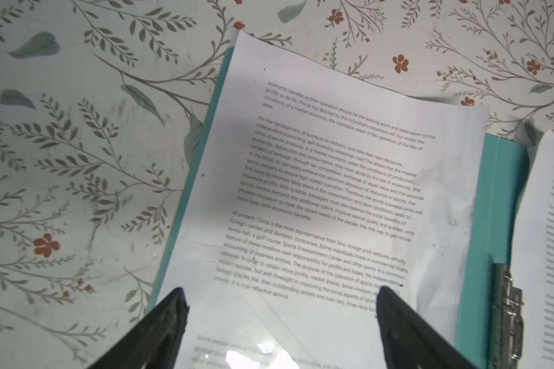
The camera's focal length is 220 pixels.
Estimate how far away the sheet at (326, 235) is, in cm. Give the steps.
True span ~ 22.5 cm
Edges: (191, 194), (462, 277)
Apparent span = sqrt((462 - 191)**2 + (277 - 194)**2) = 283 px
Depth = focal length * true span / apparent span = 220 * 22.5 / 283 = 17.5 cm
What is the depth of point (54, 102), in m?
0.156
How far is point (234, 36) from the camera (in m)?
0.180
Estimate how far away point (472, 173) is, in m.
0.192
